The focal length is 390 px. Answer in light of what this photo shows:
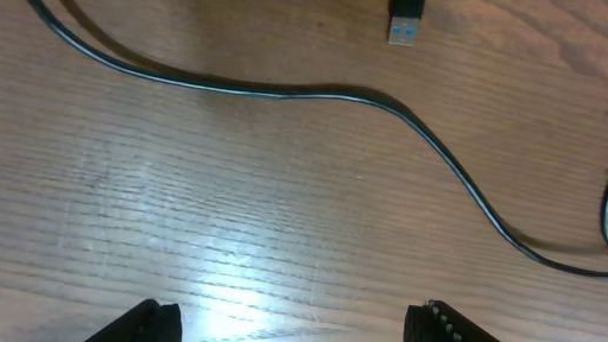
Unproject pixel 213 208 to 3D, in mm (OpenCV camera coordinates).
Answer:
(-48, 20, 200)

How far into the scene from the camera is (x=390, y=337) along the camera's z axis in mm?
246

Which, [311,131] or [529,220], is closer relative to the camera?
[311,131]

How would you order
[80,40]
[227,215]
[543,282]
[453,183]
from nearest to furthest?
[80,40]
[227,215]
[453,183]
[543,282]

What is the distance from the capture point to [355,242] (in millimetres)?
222

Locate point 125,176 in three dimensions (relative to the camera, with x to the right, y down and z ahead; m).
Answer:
(-0.088, 0.003, 0.187)

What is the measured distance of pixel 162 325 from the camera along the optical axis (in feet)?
0.30

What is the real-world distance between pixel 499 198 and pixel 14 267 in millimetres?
270

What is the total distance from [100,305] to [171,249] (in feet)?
0.17

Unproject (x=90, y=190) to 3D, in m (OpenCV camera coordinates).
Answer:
(-0.105, 0.010, 0.186)

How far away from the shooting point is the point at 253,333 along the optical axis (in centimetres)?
22.5

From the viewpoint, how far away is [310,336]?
0.23 metres

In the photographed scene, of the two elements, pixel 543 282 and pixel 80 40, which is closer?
pixel 80 40

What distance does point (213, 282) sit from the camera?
0.21 meters

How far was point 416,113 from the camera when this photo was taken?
0.21 metres

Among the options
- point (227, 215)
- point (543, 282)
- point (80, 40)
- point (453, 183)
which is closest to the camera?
point (80, 40)

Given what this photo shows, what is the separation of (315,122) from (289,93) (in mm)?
20

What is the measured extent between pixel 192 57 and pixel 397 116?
0.351 ft

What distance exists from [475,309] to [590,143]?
125 mm

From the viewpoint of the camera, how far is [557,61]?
0.22 metres

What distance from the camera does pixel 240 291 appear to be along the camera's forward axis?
216mm
